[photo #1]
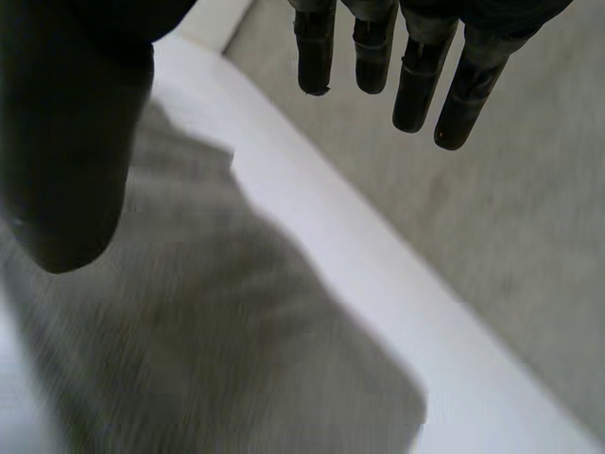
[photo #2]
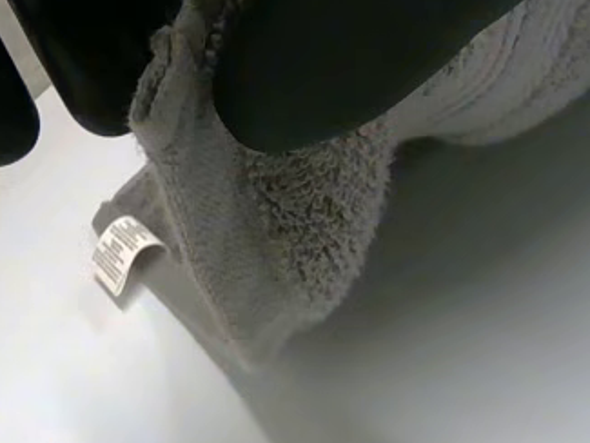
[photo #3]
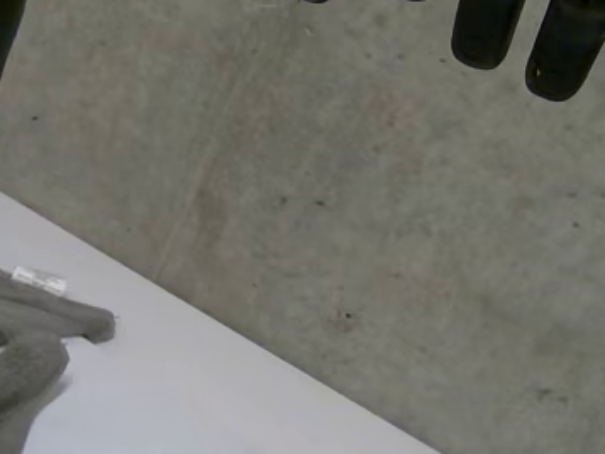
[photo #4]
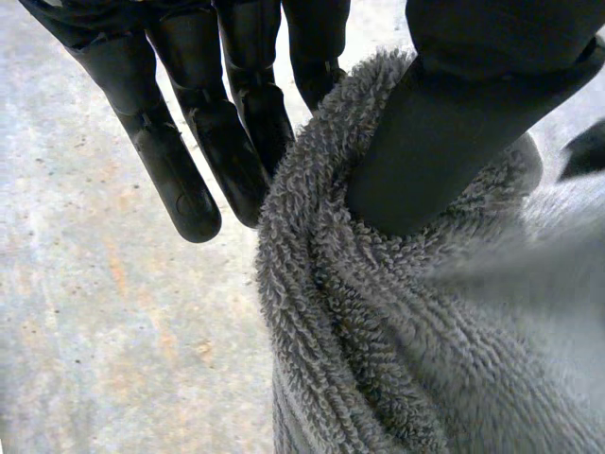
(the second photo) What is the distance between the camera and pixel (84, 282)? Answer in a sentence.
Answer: Along the camera's viewing axis, pixel (84, 282) is 42 cm out.
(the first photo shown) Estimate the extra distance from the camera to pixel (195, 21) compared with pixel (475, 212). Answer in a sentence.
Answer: The difference in camera distance, pixel (195, 21) minus pixel (475, 212), is 18 cm.
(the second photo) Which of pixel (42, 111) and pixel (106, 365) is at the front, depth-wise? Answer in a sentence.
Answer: Of the two, pixel (42, 111) and pixel (106, 365), the one nearest the camera is pixel (106, 365).
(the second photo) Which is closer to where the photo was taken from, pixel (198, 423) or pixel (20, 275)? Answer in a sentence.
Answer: Of the two, pixel (198, 423) and pixel (20, 275), the one nearest the camera is pixel (198, 423).
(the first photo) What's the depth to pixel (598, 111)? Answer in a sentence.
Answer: From the lens, pixel (598, 111) is about 51 cm away.
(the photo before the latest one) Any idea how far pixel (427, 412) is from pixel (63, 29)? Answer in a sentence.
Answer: The 3D distance between pixel (427, 412) and pixel (63, 29) comes to 57 cm.
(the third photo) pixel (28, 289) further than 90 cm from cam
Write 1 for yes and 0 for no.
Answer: 0
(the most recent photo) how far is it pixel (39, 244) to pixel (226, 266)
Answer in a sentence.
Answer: The distance separating pixel (39, 244) and pixel (226, 266) is roughly 33 cm.
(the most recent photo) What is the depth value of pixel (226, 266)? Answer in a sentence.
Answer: The depth of pixel (226, 266) is 70 cm.
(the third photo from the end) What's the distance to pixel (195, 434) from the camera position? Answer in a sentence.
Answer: The range from the camera to pixel (195, 434) is 30 cm.
